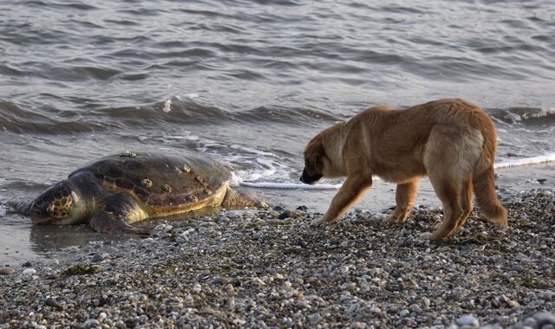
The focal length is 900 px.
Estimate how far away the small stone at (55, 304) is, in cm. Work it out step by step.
Edges: (45, 300), (63, 307)
True span ≈ 12.7 cm
Apparent span = √((63 - 45)² + (307 - 300)²) = 19 px
Depth = focal length × true span / apparent span = 900 × 12.7 / 19 = 601.6 cm
